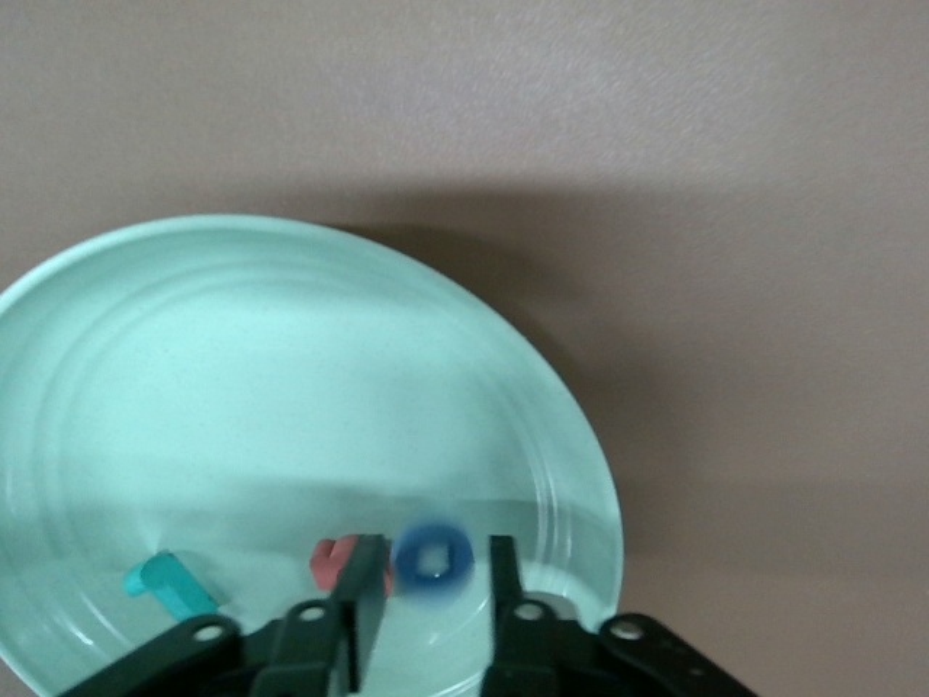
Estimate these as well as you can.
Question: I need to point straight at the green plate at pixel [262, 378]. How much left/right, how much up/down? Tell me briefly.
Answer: Move 2.0 inches to the left and 2.2 inches up.

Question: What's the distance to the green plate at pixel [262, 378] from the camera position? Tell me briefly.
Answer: Estimated at 6.5 inches.

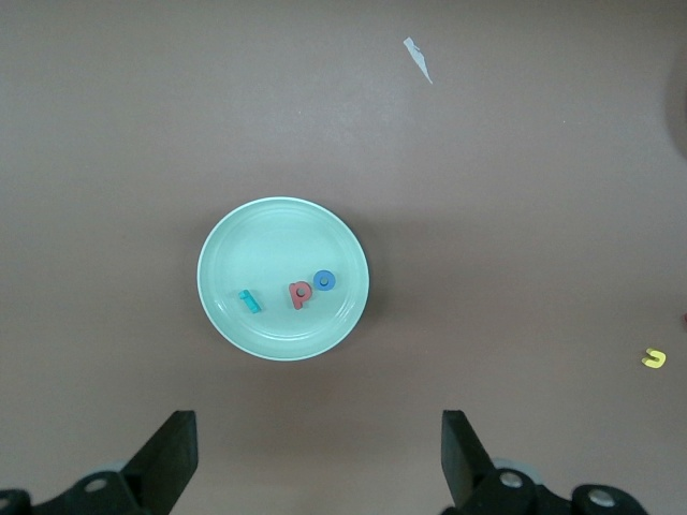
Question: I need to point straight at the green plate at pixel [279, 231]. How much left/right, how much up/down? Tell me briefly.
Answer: Move 2.7 inches to the left and 2.7 inches up.

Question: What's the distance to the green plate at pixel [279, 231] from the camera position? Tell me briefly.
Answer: Estimated at 19.3 inches.

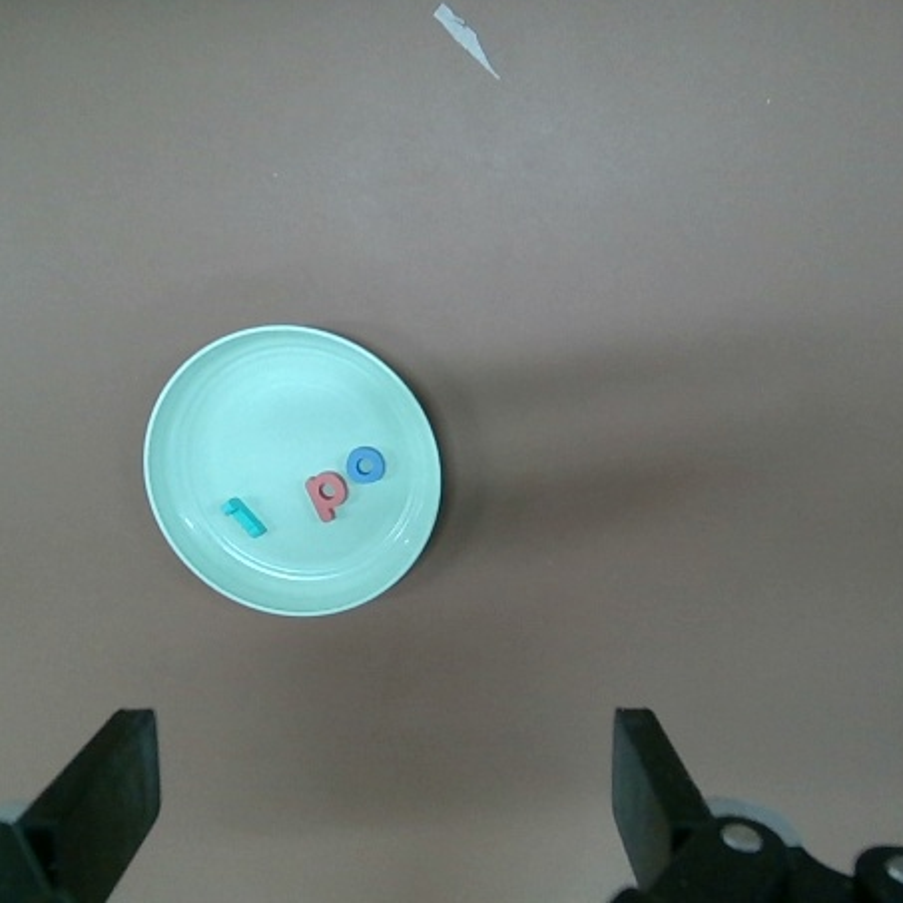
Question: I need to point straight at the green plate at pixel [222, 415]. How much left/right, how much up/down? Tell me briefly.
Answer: Move 5.3 inches to the left and 1.7 inches up.

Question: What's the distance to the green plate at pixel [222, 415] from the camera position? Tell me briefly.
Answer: Estimated at 20.5 inches.

